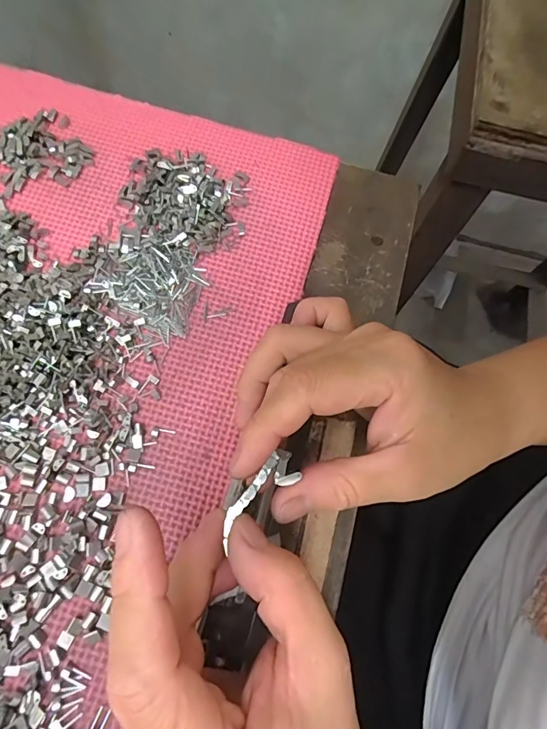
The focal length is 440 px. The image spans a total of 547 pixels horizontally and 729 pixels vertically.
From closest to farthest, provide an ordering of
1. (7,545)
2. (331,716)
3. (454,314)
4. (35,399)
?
1. (331,716)
2. (7,545)
3. (35,399)
4. (454,314)

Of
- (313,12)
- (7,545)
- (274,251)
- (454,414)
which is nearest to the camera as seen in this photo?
(454,414)

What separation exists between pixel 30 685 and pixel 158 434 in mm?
118

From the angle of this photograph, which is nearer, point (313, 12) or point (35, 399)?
point (35, 399)

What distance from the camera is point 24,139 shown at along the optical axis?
0.914ft

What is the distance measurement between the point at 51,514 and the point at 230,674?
0.360 ft

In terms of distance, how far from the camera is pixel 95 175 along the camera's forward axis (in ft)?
0.919

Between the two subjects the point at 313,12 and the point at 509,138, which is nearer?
the point at 509,138

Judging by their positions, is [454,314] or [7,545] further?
[454,314]

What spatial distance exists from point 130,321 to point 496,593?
281mm

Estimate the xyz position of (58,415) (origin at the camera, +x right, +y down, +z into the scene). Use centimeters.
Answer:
(-11.1, 2.6, 22.7)

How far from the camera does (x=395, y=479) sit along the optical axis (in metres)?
0.174

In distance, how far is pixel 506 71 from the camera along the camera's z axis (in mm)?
339

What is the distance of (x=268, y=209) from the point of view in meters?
0.281

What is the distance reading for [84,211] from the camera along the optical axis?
27.2cm

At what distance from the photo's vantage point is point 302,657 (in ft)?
0.468

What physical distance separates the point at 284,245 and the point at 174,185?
7.6cm

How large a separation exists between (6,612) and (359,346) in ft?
0.639

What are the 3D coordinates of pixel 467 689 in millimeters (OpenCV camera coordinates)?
(118, 198, 263)

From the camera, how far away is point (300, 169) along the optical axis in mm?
294

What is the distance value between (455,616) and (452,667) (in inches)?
1.15

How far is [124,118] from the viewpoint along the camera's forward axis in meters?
0.299

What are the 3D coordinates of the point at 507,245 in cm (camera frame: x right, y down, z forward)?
(60.1, -30.6, 112.4)
